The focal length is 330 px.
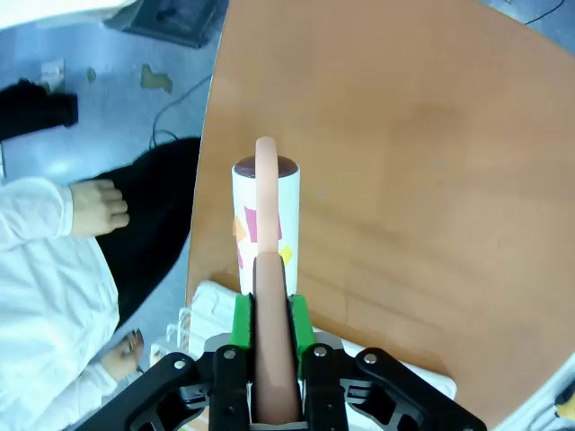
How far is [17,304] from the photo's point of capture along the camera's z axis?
325 millimetres

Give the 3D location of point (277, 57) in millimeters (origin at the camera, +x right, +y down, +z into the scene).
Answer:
(-11, -167, 300)

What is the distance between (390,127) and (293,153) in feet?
0.345

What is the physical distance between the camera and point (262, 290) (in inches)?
5.62

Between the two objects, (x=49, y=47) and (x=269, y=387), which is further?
(x=49, y=47)

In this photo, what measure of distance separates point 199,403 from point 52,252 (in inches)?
17.14

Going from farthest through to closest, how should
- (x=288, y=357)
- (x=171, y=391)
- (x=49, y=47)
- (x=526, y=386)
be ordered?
(x=49, y=47) → (x=526, y=386) → (x=288, y=357) → (x=171, y=391)

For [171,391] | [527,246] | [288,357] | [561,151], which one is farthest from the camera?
[527,246]

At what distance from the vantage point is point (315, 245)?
376mm

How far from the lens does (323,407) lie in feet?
0.275

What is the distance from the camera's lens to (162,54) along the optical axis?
109.7cm

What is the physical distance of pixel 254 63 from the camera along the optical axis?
0.308 metres

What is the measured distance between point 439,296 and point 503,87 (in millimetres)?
237

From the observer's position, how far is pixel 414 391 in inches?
3.56

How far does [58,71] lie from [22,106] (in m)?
0.332

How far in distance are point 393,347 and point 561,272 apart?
0.781ft

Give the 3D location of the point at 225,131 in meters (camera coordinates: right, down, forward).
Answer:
(-0.071, -0.102, 0.351)

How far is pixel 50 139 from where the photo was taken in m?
1.328

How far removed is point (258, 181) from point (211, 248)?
279mm

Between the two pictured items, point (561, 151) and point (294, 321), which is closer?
point (294, 321)

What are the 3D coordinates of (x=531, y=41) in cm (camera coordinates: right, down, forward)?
(22.2, -16.5, 20.1)

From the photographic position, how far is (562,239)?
257mm

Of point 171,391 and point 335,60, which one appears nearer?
point 171,391
